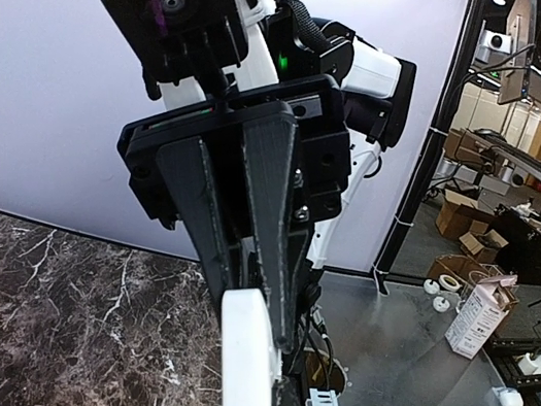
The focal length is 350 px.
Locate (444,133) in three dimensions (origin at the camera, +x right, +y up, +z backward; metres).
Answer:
(0.341, 0.136, -0.627)

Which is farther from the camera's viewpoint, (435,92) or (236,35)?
(435,92)

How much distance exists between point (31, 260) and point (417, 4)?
2.737ft

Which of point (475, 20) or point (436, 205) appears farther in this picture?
point (436, 205)

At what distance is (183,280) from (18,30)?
619 mm

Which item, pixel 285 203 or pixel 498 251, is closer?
pixel 285 203

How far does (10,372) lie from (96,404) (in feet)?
0.407

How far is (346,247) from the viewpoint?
76.2 cm

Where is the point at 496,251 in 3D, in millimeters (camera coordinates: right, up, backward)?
(2174, -462, -2909)

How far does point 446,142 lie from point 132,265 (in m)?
0.669

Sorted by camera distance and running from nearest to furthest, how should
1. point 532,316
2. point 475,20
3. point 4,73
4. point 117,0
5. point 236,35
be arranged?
1. point 117,0
2. point 236,35
3. point 475,20
4. point 4,73
5. point 532,316

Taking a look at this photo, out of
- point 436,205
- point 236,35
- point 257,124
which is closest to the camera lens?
point 236,35

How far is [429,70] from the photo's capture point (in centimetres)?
59.0

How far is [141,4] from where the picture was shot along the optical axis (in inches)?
3.20

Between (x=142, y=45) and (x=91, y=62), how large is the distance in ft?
2.008

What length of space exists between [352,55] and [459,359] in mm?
603

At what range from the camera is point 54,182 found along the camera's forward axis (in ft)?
2.205

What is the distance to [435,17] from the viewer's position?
1.792ft

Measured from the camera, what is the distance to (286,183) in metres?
0.116

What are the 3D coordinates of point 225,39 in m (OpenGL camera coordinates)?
(-0.013, 0.049, -0.098)

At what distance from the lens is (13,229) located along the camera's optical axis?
1.904ft

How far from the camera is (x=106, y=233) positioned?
720mm

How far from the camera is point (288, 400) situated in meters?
0.078
